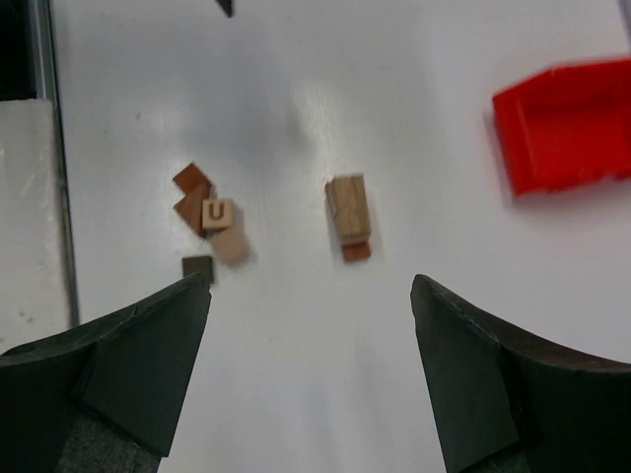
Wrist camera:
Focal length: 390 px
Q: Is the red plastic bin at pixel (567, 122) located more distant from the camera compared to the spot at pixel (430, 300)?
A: yes
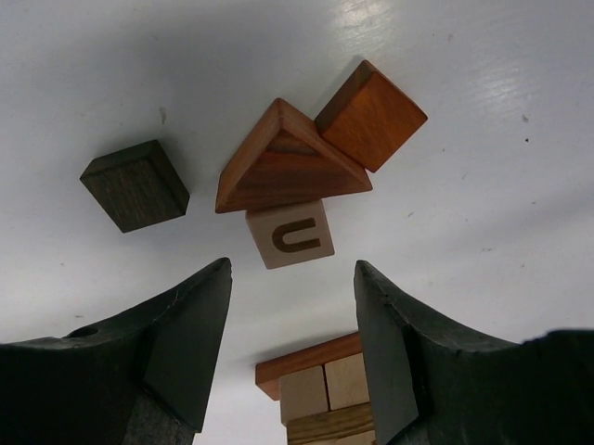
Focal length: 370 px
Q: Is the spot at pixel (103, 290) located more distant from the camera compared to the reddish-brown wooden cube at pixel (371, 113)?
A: yes
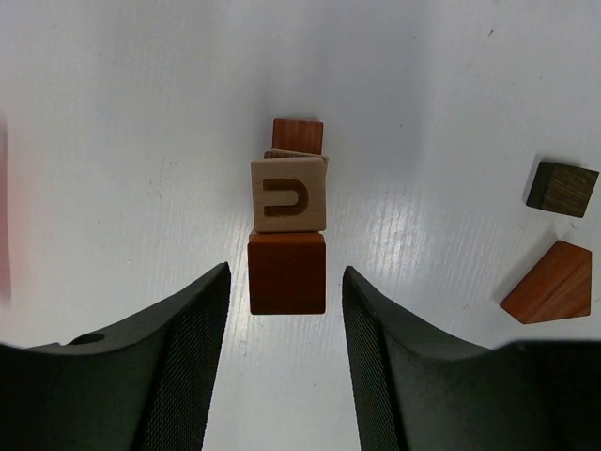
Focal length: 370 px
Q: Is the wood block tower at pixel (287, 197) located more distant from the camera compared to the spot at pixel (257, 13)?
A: no
